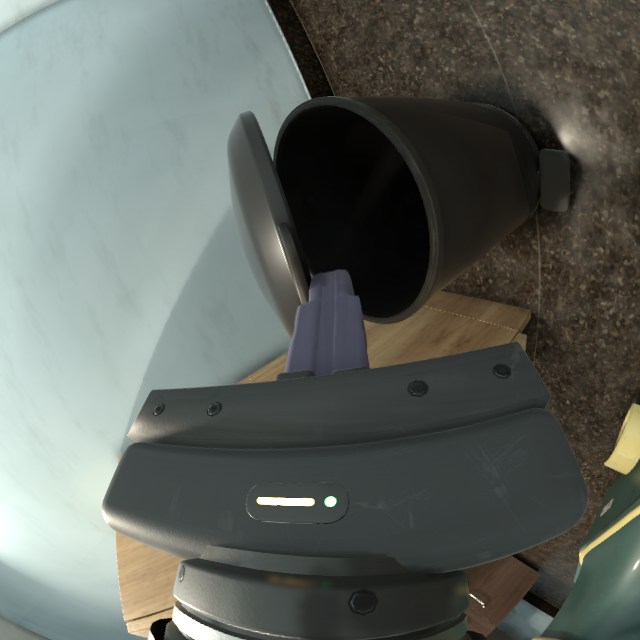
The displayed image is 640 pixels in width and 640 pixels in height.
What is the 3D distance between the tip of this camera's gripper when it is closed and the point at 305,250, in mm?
248

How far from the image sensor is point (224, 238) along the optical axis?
523 millimetres

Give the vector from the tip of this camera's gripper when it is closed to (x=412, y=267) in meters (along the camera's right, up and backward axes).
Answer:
(0.129, 0.060, -0.241)

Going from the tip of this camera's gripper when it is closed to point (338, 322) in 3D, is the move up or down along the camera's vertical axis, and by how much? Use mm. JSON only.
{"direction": "down", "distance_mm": 19}

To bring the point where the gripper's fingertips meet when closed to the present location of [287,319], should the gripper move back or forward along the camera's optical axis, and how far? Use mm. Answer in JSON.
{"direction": "forward", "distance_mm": 32}

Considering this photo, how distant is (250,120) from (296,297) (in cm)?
12.4

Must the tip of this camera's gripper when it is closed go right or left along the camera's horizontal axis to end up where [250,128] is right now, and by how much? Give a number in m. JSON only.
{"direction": "left", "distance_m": 0.051}

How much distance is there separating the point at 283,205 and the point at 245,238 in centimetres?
5.0

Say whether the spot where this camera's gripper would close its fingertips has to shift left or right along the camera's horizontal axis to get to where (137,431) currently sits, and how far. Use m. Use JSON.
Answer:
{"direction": "left", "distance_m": 0.060}

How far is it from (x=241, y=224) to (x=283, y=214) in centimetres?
4.9

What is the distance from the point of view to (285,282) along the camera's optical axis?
0.518ft

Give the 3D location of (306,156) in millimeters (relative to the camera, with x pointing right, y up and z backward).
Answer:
(-18, 214, -323)

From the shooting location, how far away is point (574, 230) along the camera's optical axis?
0.301 metres

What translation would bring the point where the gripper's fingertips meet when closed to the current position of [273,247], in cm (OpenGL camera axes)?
(-3.3, 2.2, 0.3)

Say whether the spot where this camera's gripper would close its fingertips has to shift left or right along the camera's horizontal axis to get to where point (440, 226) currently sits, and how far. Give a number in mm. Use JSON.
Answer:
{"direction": "right", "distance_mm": 78}

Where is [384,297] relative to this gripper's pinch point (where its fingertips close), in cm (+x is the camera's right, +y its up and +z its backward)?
(7.4, 1.1, -19.5)

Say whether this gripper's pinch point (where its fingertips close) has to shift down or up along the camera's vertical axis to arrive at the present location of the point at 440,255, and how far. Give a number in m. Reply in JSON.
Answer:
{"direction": "up", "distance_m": 0.030}

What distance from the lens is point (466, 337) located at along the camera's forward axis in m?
0.464

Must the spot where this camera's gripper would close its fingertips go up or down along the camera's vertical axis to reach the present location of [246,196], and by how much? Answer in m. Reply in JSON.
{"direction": "up", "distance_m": 0.054}

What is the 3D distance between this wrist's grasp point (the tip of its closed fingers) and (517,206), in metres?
0.290
